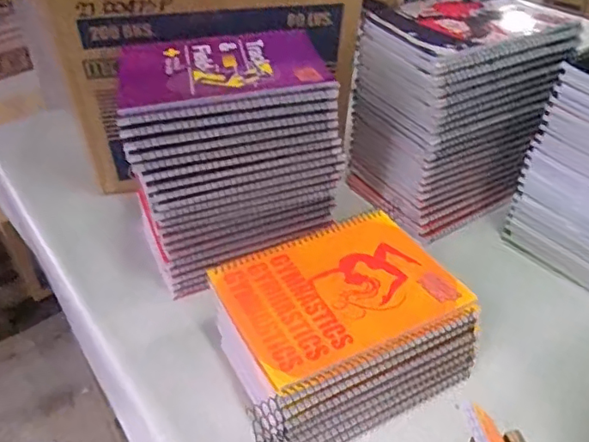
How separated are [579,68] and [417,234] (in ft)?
0.819

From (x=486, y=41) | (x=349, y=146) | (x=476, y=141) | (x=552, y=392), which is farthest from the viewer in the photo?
(x=349, y=146)

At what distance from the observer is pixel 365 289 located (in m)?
0.516

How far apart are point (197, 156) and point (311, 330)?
0.191m

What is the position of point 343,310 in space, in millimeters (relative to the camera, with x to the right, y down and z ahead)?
(42, 78, 497)

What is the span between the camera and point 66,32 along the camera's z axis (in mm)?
582

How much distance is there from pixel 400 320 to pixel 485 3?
0.414 metres

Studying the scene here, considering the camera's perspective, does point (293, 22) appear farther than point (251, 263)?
Yes

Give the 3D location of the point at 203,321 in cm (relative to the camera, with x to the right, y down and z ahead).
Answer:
(-9.5, 10.4, 59.1)

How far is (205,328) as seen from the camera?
0.582 metres

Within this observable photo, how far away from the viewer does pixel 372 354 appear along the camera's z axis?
0.459 meters

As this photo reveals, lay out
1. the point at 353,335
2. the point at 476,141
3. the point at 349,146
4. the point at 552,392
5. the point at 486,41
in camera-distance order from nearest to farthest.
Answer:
the point at 353,335 → the point at 552,392 → the point at 486,41 → the point at 476,141 → the point at 349,146

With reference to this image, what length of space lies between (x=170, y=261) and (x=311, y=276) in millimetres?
162

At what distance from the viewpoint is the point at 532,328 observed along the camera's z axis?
23.15 inches

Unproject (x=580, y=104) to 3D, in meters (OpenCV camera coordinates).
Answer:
(0.275, -0.112, 0.545)

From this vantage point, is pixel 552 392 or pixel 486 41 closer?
pixel 552 392

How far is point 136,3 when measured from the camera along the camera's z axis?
568mm

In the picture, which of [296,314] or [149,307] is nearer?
[296,314]

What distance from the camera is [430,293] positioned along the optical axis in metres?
0.504

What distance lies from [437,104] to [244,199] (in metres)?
0.220

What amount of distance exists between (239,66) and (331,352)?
0.288 meters

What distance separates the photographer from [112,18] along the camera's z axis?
1.883ft

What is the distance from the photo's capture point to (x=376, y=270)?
52.9cm
